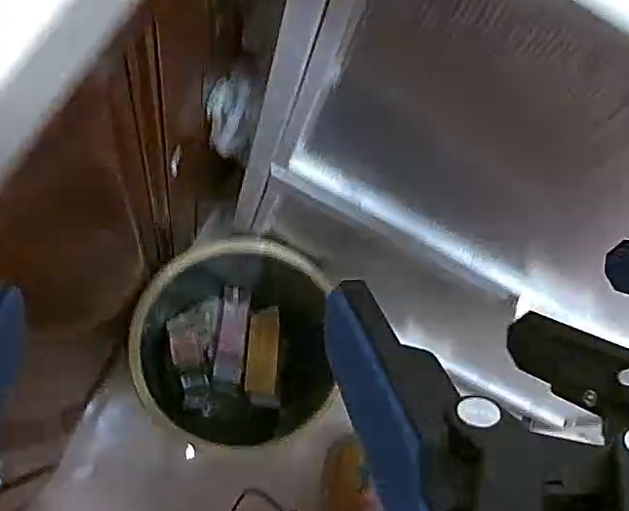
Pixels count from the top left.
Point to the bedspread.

I can't find the bedspread in this picture.

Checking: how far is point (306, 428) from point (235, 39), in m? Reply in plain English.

I get 0.388 m.

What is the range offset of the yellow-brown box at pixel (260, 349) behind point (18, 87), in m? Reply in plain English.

I'd say 0.580 m.

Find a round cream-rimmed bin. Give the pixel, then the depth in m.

(138, 344), 0.575 m

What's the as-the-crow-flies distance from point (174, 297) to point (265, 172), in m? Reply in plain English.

Estimated: 0.248 m.

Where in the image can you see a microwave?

There isn't a microwave in this view.

